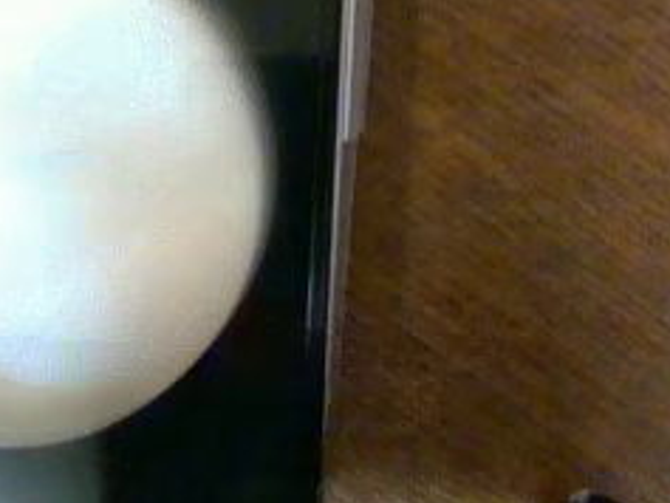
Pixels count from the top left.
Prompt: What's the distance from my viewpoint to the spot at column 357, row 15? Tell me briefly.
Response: From the viewpoint of this photo, the spot at column 357, row 15 is 9.8 cm away.

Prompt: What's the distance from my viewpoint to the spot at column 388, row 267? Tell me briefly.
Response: From the viewpoint of this photo, the spot at column 388, row 267 is 10.4 cm away.

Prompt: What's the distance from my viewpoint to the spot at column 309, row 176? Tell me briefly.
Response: From the viewpoint of this photo, the spot at column 309, row 176 is 9.5 cm away.

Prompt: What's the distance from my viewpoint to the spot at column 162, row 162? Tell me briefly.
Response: From the viewpoint of this photo, the spot at column 162, row 162 is 9.3 cm away.

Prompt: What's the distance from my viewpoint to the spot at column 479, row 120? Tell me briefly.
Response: From the viewpoint of this photo, the spot at column 479, row 120 is 10.4 cm away.

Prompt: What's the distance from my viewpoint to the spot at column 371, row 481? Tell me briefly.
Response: From the viewpoint of this photo, the spot at column 371, row 481 is 10.6 cm away.

